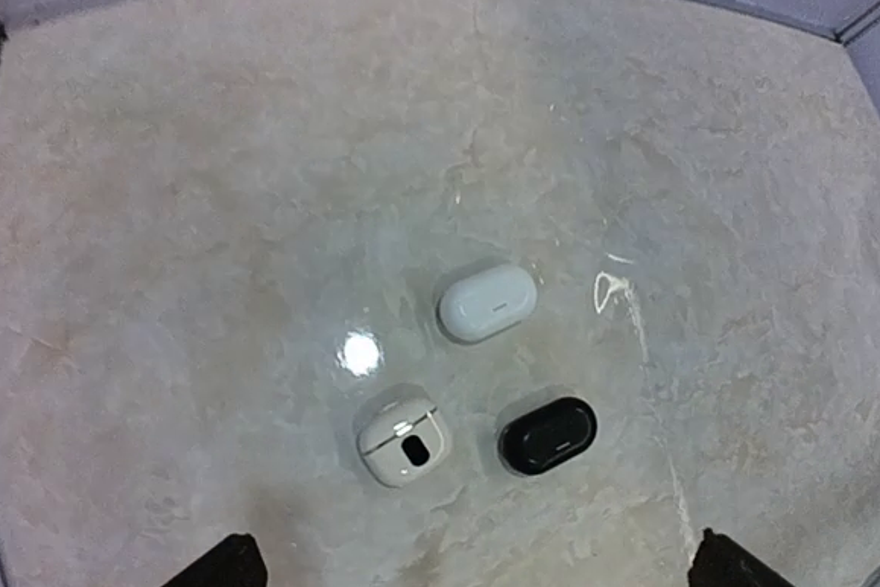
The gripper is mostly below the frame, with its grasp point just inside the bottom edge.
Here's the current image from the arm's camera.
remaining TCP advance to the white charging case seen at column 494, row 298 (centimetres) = 24.0
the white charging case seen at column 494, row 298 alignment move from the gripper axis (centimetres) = 1.2 right, 4.7 down
